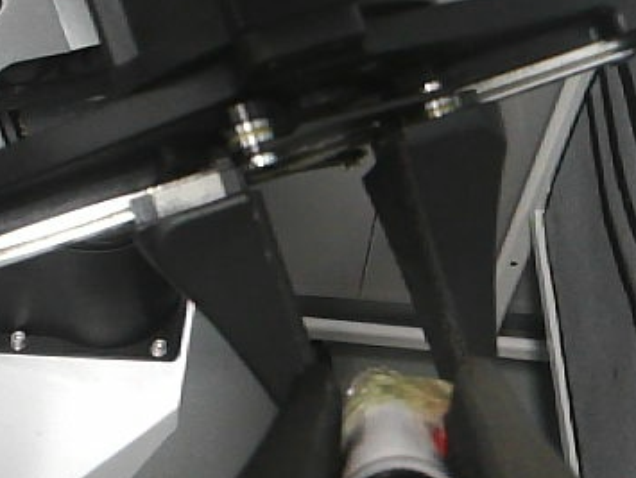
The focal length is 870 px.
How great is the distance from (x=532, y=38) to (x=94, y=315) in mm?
321

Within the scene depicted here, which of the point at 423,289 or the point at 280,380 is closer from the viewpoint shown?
the point at 280,380

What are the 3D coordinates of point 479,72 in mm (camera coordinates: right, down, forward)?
(32, -34, 173)

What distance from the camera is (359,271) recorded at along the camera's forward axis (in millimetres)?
1234

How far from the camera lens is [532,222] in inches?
41.32

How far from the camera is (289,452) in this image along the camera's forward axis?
9.0 cm

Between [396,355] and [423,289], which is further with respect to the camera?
[396,355]

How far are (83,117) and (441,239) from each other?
7.0 cm

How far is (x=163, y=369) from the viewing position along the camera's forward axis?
468mm

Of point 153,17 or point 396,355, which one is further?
point 396,355

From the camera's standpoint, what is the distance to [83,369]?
0.462 m

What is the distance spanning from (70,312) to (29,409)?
0.172ft

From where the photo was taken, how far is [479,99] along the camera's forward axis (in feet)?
0.544

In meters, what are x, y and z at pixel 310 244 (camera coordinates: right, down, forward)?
(-0.009, 0.007, 1.199)

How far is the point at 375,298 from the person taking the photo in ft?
4.188

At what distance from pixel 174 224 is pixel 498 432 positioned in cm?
8.2

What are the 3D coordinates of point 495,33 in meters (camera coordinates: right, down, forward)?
(0.034, -0.040, 0.165)

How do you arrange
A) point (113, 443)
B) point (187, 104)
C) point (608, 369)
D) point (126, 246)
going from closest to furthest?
point (187, 104)
point (126, 246)
point (113, 443)
point (608, 369)

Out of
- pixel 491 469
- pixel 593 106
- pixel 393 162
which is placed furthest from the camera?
pixel 593 106

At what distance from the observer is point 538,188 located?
1.026 metres

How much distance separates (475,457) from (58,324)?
39.4 cm

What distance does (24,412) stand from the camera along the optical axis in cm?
45.2

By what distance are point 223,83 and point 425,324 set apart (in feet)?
0.229
